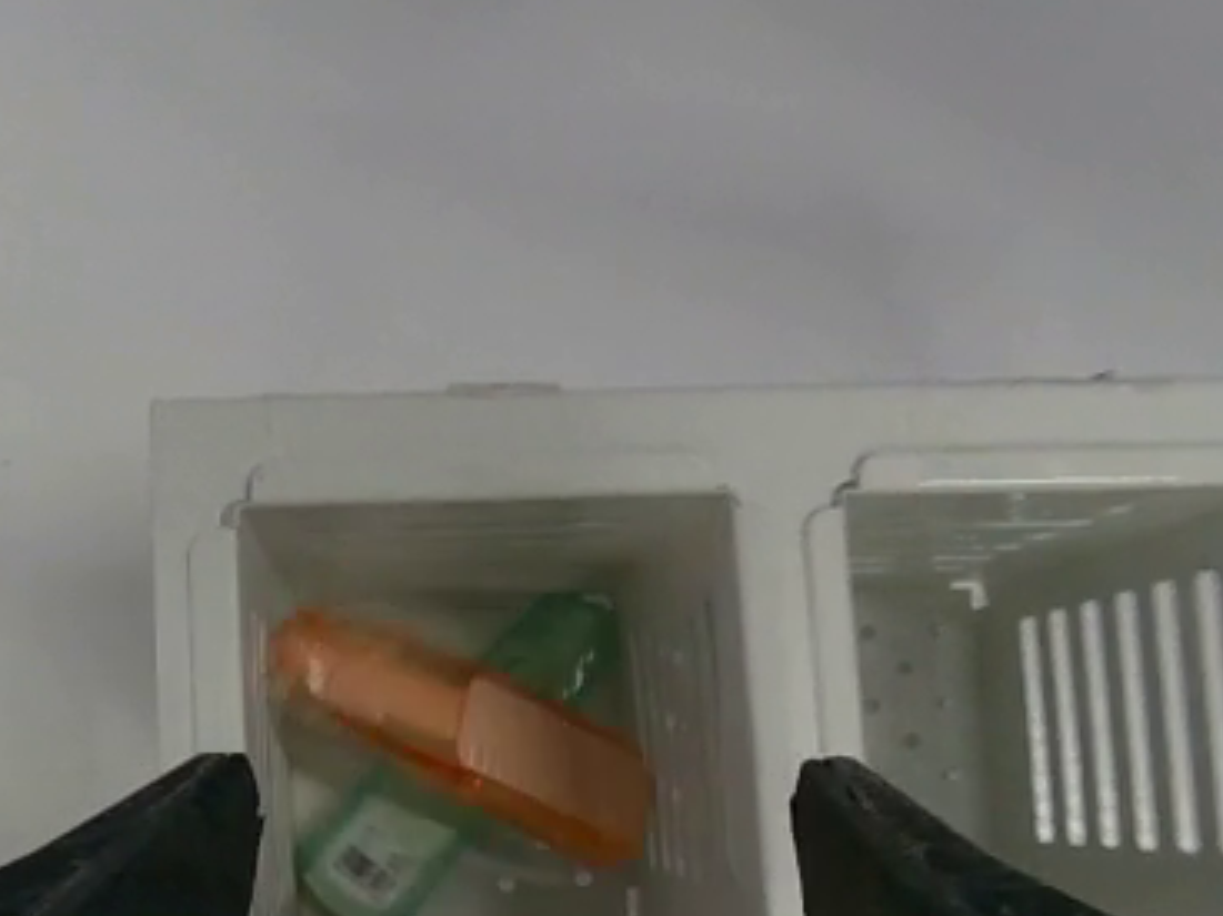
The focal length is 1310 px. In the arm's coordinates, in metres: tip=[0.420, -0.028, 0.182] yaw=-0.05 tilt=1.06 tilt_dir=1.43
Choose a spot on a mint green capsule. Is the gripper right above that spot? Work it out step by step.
Mint green capsule: pixel (384, 841)
Spot straight below the gripper: (443, 812)
Gap right in the picture: about -0.013 m
Gap up in the picture: about -0.006 m
Picture right, in the arm's axes = (cos(yaw), sin(yaw)) = (cos(-0.05), sin(-0.05)) = (0.999, -0.050)
Picture up, in the arm's axes = (-sin(yaw), cos(yaw)) = (0.050, 0.999)
Move = gap right * picture right + gap up * picture up = -0.013 * (0.999, -0.050) + (-0.006) * (0.050, 0.999) = (-0.013, -0.005) m
Target = tip + move = (0.420, -0.028) + (-0.013, -0.005) = (0.407, -0.033) m
Distance to move = sqrt((-0.013)^2 + (-0.005)^2) = 0.014 m
Lined up (within 0.02 m)? 0.014 < 0.02, so yes
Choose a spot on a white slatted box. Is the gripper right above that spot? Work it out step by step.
White slatted box: pixel (738, 441)
Spot straight below the gripper: (443, 812)
Gap right in the picture: about 0.040 m
Gap up in the picture: about 0.057 m
Picture right, in the arm's axes = (cos(yaw), sin(yaw)) = (cos(-0.05), sin(-0.05)) = (0.999, -0.050)
Picture up, in the arm's axes = (-sin(yaw), cos(yaw)) = (0.050, 0.999)
Move = gap right * picture right + gap up * picture up = 0.040 * (0.999, -0.050) + 0.057 * (0.050, 0.999) = (0.043, 0.055) m
Target = tip + move = (0.420, -0.028) + (0.043, 0.055) = (0.463, 0.027) m
Distance to move = sqrt(0.043^2 + 0.055^2) = 0.070 m
Lined up (within 0.02 m)? 0.070 >= 0.02, so no
